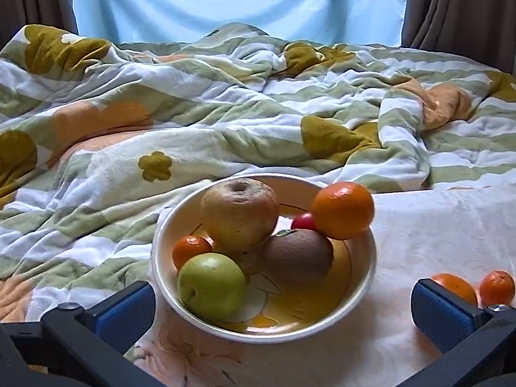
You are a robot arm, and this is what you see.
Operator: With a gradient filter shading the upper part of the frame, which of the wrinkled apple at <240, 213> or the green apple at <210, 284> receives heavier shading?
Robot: the wrinkled apple
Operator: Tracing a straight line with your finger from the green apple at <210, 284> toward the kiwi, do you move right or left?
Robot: right
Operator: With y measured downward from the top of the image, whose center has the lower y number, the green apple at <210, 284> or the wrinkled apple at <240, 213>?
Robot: the wrinkled apple
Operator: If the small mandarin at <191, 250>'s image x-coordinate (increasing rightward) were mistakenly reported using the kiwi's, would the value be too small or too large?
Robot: too large
